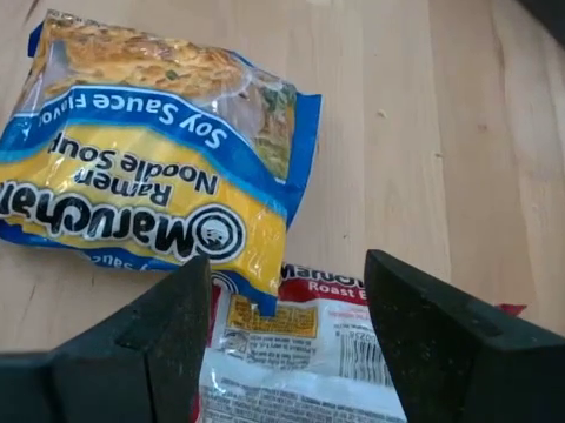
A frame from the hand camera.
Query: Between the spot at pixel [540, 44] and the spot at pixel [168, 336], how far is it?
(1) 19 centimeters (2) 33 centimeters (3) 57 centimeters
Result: 2
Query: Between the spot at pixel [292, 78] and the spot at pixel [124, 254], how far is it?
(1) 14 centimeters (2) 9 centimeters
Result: 1
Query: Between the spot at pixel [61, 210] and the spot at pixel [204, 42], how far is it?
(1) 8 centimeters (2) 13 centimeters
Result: 2
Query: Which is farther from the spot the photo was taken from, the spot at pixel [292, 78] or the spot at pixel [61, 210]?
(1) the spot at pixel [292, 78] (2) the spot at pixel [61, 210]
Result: 1
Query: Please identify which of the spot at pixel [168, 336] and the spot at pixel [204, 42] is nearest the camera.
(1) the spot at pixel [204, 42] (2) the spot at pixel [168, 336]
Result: 2
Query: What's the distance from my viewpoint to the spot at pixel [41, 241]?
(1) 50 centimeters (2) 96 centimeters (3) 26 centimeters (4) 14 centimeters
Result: 4
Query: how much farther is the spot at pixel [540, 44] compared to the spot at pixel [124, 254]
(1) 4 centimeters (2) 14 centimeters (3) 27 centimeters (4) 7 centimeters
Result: 2
